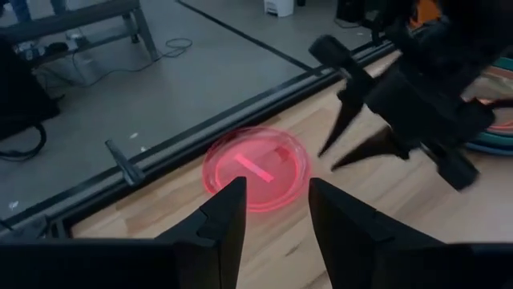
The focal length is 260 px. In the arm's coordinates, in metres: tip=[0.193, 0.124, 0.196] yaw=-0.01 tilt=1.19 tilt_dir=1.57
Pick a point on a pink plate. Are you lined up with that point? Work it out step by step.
Pink plate: at (276, 189)
Where the gripper would land if it went straight down: below the picture
Gap right in the picture ~ 0.009 m
Gap up in the picture ~ 0.161 m
Picture right, in the arm's axes = (cos(yaw), sin(yaw)) = (cos(-0.01), sin(-0.01)) = (1.000, -0.010)
Picture up, in the arm's axes = (-sin(yaw), cos(yaw)) = (0.010, 1.000)
Move = gap right * picture right + gap up * picture up = 0.009 * (1.000, -0.010) + 0.161 * (0.010, 1.000) = (0.011, 0.161) m
Goal = tip + move = (0.193, 0.124) + (0.011, 0.161) = (0.204, 0.285) m
Distance to move = sqrt(0.011**2 + 0.161**2) = 0.161 m
Lined up (within 0.02 m)? 0.161 >= 0.02, so no
